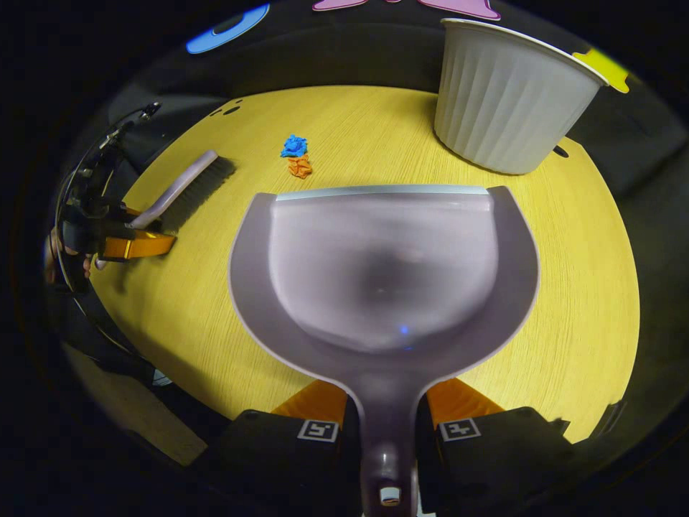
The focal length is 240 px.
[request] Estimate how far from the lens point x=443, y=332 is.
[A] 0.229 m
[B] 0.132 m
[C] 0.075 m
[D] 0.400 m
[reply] B
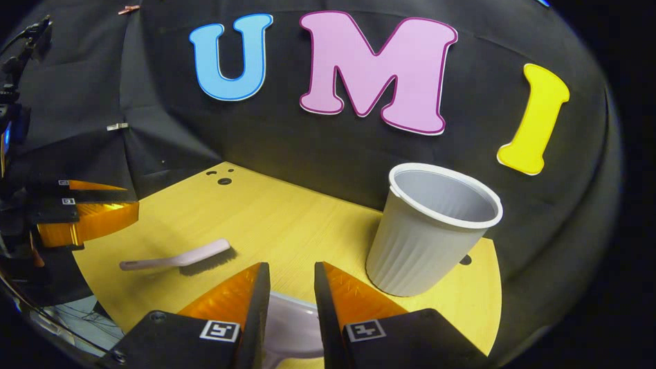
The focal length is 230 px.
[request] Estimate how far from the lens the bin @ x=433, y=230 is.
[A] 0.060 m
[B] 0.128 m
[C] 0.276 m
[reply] C
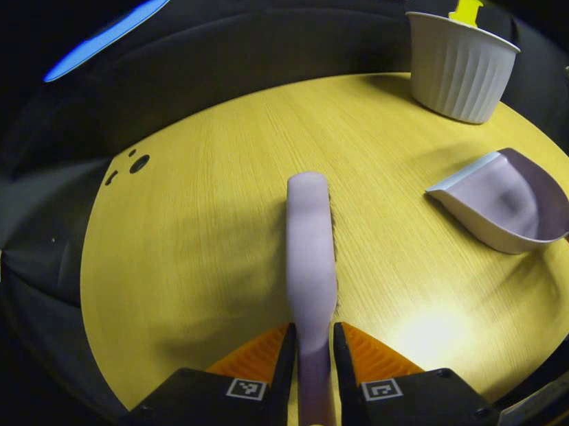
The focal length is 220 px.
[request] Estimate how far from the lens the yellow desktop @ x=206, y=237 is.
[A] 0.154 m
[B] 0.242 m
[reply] B
